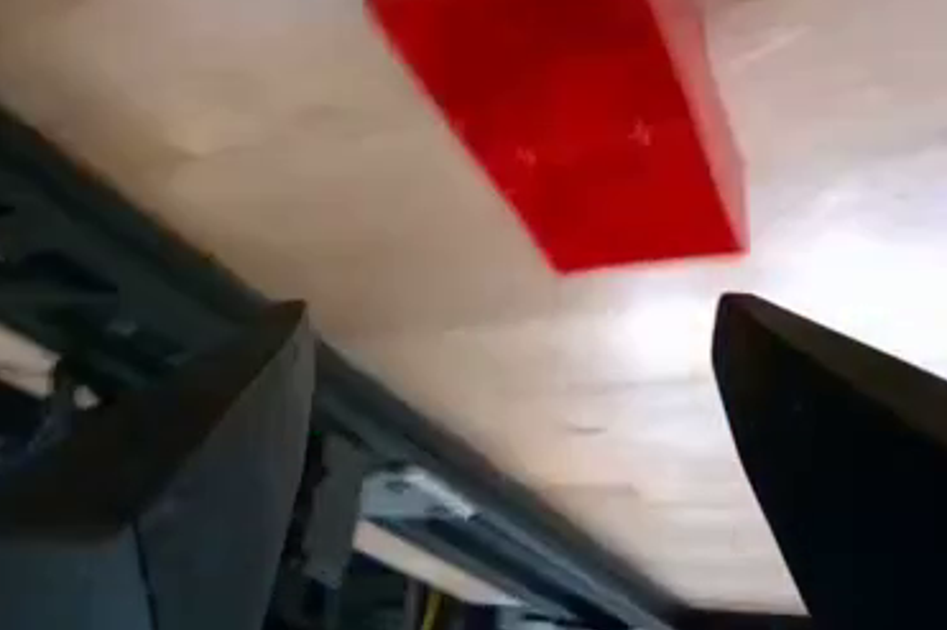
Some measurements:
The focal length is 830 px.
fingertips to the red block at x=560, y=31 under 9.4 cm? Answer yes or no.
yes
